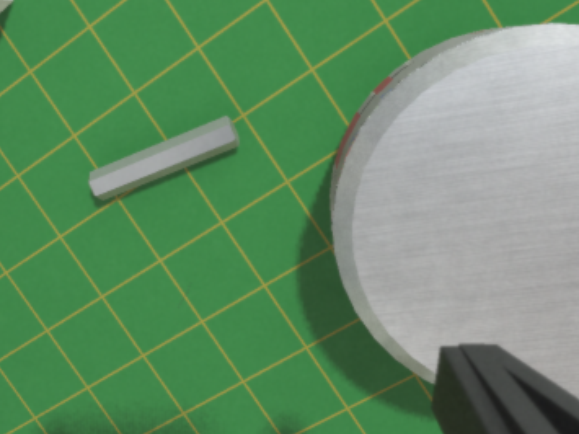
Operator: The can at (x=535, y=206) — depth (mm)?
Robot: Approx. 143 millimetres
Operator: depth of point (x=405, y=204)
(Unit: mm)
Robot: Approx. 144 millimetres
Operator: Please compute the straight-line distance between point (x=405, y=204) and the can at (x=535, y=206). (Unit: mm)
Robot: Approx. 26 millimetres
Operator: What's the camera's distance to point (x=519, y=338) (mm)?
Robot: Approx. 150 millimetres
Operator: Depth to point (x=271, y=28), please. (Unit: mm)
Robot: Approx. 169 millimetres
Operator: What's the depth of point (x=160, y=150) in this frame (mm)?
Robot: Approx. 171 millimetres
